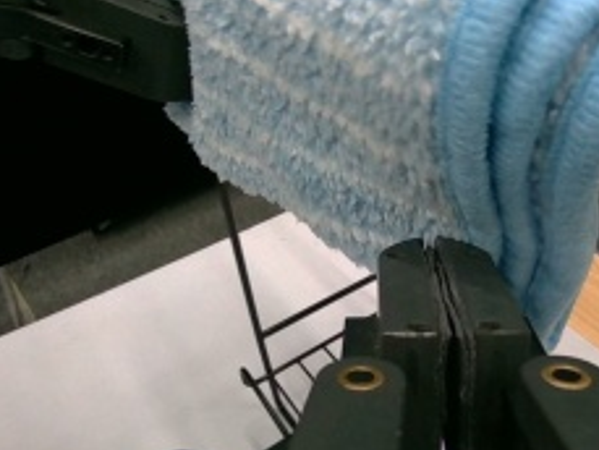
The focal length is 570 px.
Question: Please determine how far apart the point at [168, 98] and the point at [69, 3] are. Report lengths in centimeters. Leave out the unit.
Answer: 3.3

Question: Which lies at a shorter distance from the camera: the point at [69, 3] or the point at [320, 265]?
Answer: point at [69, 3]

Question: Can you tell how far the point at [168, 98] is from the camera (centimeters)? Leave out the unit.
Answer: 16.9

Question: Say the depth of the point at [176, 302]. Report lengths in centimeters. Leave out the unit.
Answer: 44.2

Question: Estimate the camera's range to the point at [529, 126]. Report lengths in centimeters. Leave out the unit.
Answer: 10.3

Question: Is the camera closer to the point at [495, 385] than to the point at [160, 362]?
Answer: Yes

Question: Give an estimate of the distance between the point at [160, 362] and the point at [320, 265]. Report lengths in centimeters. Leave out the unit.
Answer: 13.7

Question: How much is the distance from the point at [176, 302] to the point at [529, 126] (centimeters)? Leave out the unit.
Answer: 37.2

